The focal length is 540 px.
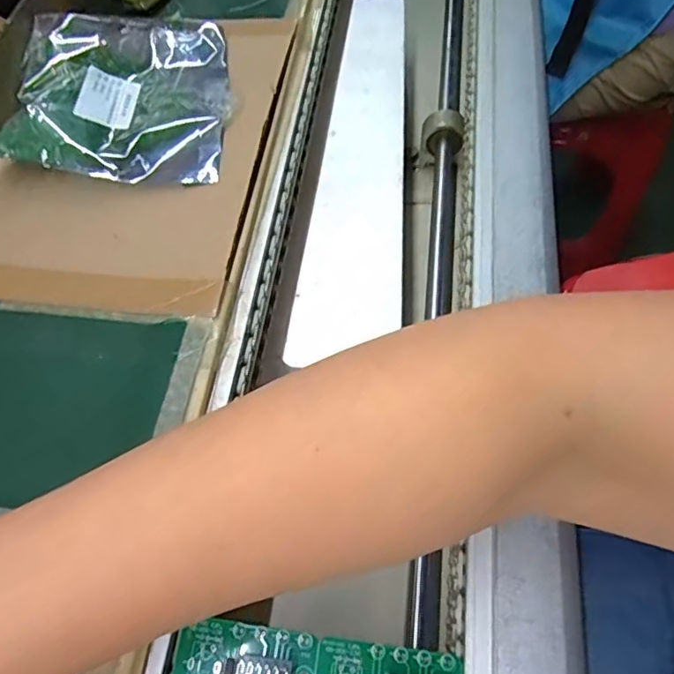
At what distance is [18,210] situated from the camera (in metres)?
0.35

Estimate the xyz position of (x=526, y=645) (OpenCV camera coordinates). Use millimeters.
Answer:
(79, 128, 224)

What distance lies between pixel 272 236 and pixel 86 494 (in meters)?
0.23

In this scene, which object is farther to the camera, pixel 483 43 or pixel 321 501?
pixel 483 43

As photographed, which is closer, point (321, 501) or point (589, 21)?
point (321, 501)

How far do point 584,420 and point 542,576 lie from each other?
0.12m

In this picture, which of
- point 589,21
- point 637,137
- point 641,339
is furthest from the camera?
point 637,137

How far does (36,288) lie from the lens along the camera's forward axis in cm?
32.7

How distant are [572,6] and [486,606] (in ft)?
2.31

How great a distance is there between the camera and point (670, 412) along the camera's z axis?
13.9cm

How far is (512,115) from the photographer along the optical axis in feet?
1.24

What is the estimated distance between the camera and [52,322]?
31.6 cm

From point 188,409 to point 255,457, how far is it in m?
0.14

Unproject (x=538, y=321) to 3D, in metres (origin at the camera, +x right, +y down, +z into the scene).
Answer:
(0.062, -0.005, 0.167)

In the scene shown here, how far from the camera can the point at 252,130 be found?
14.54 inches

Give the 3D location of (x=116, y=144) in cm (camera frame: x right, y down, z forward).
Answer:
(-14.5, -12.6, 35.9)

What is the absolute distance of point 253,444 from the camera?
15.8 centimetres

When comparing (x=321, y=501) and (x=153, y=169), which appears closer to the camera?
(x=321, y=501)

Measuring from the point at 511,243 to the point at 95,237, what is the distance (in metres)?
0.25

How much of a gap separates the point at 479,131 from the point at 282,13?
19.7cm

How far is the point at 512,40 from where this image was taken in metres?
0.42

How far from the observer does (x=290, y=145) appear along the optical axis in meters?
0.39

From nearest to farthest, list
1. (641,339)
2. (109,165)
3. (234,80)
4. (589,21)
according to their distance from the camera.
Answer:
(641,339), (109,165), (234,80), (589,21)
